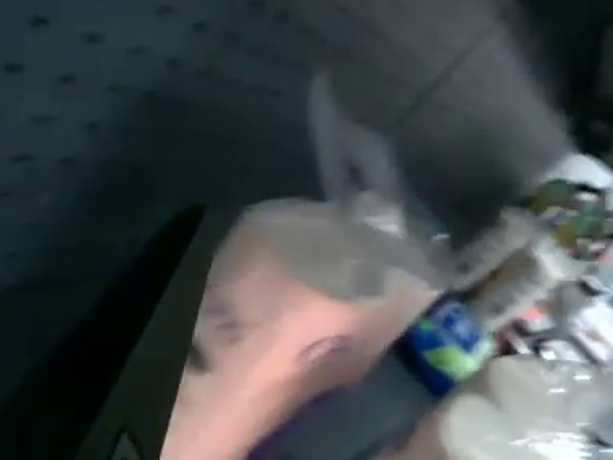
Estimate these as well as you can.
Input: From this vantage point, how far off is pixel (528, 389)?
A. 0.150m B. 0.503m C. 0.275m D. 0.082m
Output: C
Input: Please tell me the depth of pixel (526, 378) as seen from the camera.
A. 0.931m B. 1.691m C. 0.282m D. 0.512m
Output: C
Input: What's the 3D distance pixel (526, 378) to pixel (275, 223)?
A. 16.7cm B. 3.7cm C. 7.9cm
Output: A
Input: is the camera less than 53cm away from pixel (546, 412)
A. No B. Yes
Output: B
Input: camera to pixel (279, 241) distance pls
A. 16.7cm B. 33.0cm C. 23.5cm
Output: C
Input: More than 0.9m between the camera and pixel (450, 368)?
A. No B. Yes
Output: A
